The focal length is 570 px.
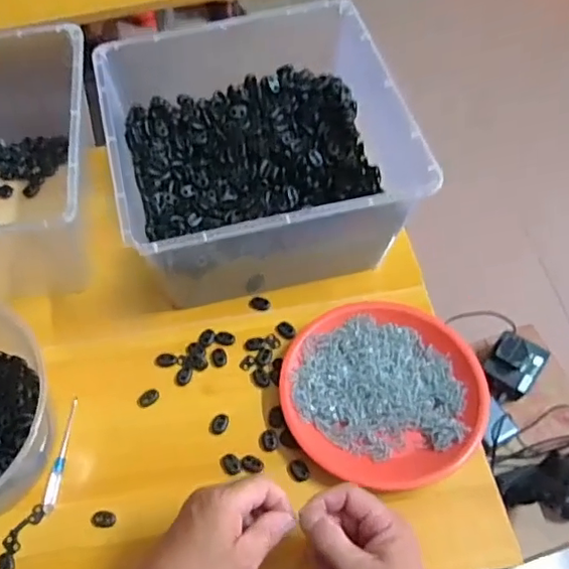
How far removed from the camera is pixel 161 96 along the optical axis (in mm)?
711

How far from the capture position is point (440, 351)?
1.939 feet

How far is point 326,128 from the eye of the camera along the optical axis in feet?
2.316

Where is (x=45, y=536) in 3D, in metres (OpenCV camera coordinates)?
(-0.228, 0.242, 0.493)

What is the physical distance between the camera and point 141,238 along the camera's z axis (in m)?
0.604

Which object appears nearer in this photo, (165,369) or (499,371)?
(165,369)

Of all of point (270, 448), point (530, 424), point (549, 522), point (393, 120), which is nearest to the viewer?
point (270, 448)

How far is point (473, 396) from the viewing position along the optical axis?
55.8 centimetres

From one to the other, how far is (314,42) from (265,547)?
0.575m

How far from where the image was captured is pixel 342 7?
703 mm

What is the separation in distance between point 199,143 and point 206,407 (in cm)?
32.8

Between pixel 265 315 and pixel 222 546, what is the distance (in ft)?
0.940

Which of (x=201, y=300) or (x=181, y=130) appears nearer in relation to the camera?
(x=201, y=300)

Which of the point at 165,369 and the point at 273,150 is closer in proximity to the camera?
the point at 165,369

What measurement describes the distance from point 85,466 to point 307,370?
244 mm

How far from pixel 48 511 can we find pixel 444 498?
0.386 m

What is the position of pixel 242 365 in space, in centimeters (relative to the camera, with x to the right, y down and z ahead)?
(-4.6, 8.9, 59.3)

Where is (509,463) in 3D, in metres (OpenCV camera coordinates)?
(0.313, 0.258, 0.805)

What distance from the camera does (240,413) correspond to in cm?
56.4

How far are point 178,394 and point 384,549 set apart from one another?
26.3 cm

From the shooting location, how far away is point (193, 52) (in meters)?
0.706

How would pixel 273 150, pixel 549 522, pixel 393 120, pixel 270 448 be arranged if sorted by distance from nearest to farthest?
pixel 270 448, pixel 393 120, pixel 273 150, pixel 549 522

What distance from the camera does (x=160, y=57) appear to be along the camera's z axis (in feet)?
2.271
